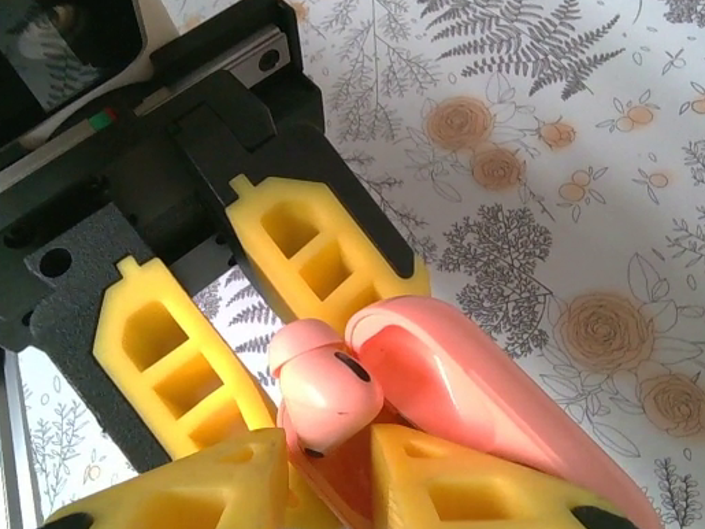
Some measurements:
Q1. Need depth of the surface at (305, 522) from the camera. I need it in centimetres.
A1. 9.6 centimetres

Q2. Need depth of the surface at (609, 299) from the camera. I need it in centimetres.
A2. 26.7 centimetres

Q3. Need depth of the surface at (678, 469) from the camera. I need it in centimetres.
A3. 23.2 centimetres

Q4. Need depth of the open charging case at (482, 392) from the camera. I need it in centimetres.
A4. 7.8 centimetres

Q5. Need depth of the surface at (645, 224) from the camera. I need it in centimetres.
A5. 27.7 centimetres

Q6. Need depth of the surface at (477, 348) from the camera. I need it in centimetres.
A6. 8.1 centimetres

